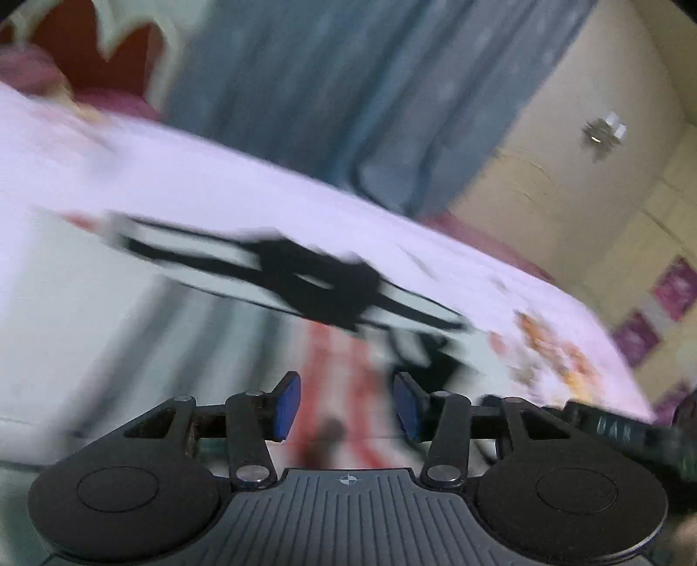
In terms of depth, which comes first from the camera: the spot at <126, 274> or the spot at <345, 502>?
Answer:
The spot at <345, 502>
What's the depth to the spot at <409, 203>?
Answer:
1545 mm
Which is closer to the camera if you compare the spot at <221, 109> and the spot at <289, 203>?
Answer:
The spot at <289, 203>
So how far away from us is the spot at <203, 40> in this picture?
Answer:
894 mm
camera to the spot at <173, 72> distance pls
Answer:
951 mm
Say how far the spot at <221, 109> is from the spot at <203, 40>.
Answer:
338 mm
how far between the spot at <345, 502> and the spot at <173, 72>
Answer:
1509 mm
